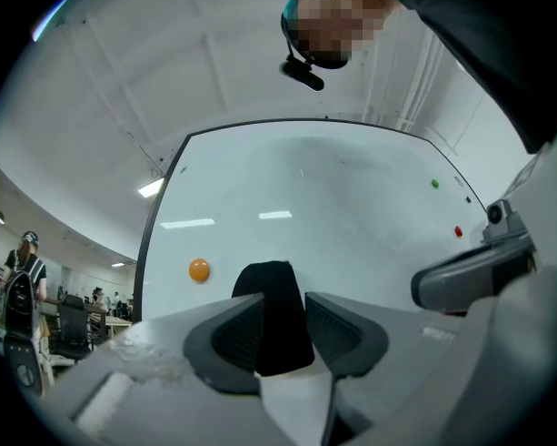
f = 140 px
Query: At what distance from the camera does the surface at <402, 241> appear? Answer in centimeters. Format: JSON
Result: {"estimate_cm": 17.9}
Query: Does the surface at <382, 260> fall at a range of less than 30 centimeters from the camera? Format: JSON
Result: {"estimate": true}
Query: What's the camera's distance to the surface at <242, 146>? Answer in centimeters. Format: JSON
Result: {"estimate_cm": 31.0}
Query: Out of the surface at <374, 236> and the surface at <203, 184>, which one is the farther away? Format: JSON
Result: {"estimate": "surface at <203, 184>"}
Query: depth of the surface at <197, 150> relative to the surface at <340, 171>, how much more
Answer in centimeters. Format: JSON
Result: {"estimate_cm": 5.4}
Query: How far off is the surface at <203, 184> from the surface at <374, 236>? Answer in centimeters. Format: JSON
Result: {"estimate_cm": 32.0}
